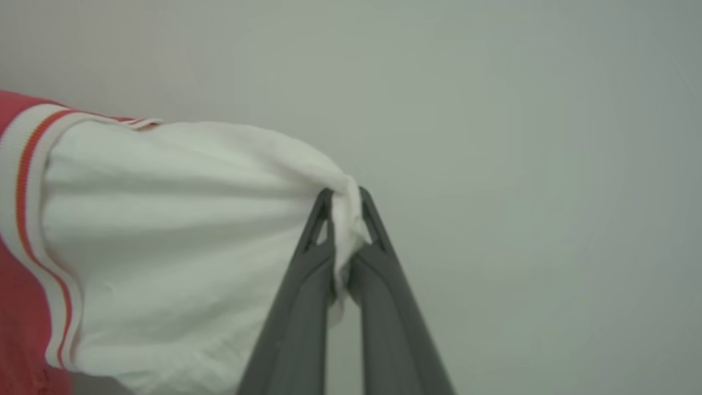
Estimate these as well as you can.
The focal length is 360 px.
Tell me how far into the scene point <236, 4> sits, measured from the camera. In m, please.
0.205 m

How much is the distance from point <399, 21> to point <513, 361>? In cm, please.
29.3 cm

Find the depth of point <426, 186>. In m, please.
0.253 m

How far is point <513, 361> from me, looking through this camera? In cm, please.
32.0 cm

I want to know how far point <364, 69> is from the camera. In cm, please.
22.1 cm

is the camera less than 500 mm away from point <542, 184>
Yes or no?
yes

